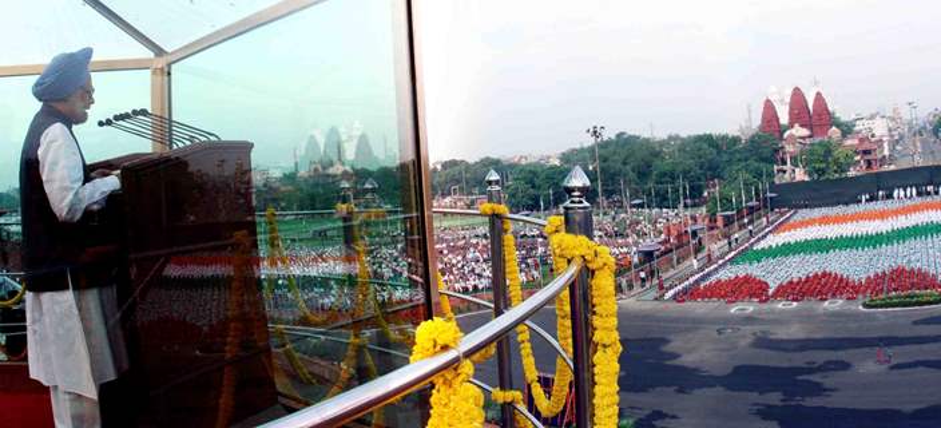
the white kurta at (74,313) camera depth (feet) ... 12
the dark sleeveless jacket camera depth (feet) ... 12
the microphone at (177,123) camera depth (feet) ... 13
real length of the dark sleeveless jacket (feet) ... 2
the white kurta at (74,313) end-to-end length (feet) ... 4
